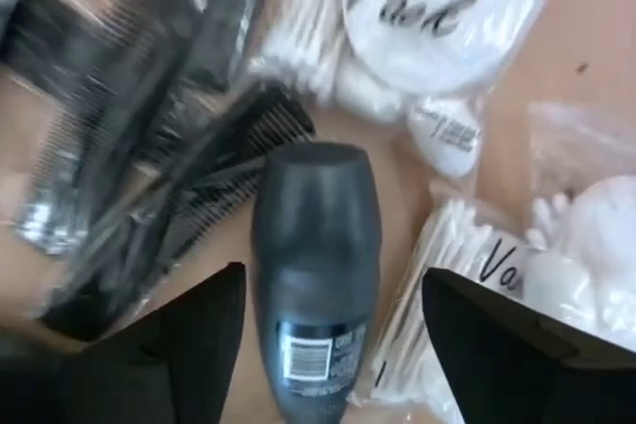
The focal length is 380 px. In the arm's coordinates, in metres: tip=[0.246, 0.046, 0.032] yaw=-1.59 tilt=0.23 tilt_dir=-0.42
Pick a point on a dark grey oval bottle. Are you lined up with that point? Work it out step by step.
Dark grey oval bottle: pixel (313, 265)
Going straight down, the gripper lands at: (331, 273)
Gap right in the picture ≈ -0.005 m
Gap up in the picture ≈ 0.003 m
Picture right, in the arm's axes = (cos(yaw), sin(yaw)) = (cos(-1.59), sin(-1.59)) = (-0.019, -1.000)
Picture up, in the arm's axes = (-sin(yaw), cos(yaw)) = (1.000, -0.019)
Move = gap right · picture right + gap up · picture up = -0.005 · (-0.019, -1.000) + 0.003 · (1.000, -0.019) = (0.003, 0.005) m
Goal = tip + move = (0.246, 0.046) + (0.003, 0.005) = (0.249, 0.051) m
Length of the move = √(0.003² + 0.005²) = 0.006 m
Lined up (within 0.02 m)? 0.006 < 0.02, so yes
